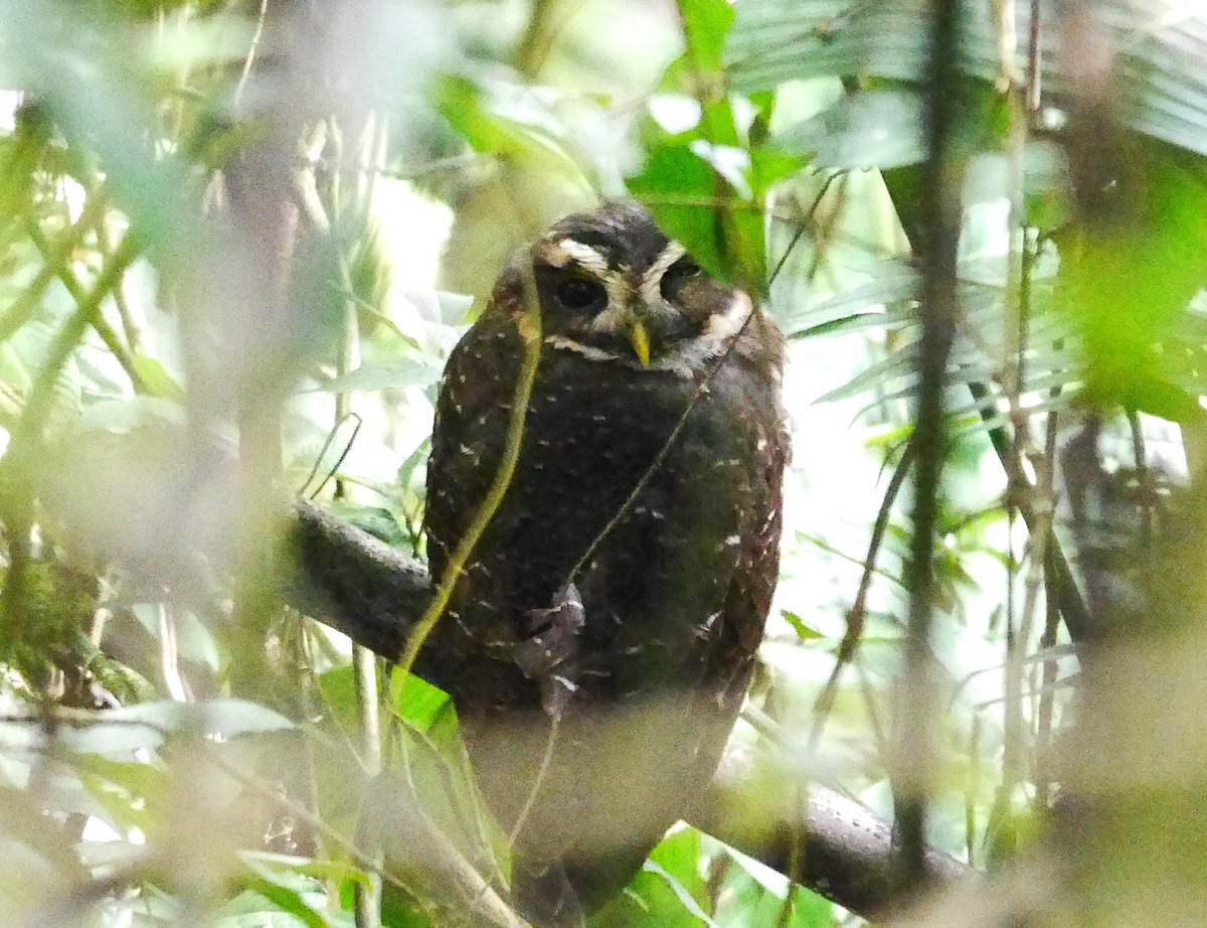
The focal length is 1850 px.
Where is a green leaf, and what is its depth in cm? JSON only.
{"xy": [384, 377], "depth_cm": 88.9}
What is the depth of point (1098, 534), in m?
0.55
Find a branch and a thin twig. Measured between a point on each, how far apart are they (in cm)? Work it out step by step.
Branch: at (772, 838), depth: about 88.8 cm
Thin twig: at (500, 475), depth: about 73.7 cm
Gap in the image plane: about 21.4 cm
Depth gap = 88.8 - 73.7 = 15.1 cm
Straight-line distance = sqrt(gap in the image plane^2 + depth gap^2) = sqrt(21.4^2 + 15.1^2) = 26.2 cm
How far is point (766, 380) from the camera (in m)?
1.00
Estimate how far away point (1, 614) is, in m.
0.62
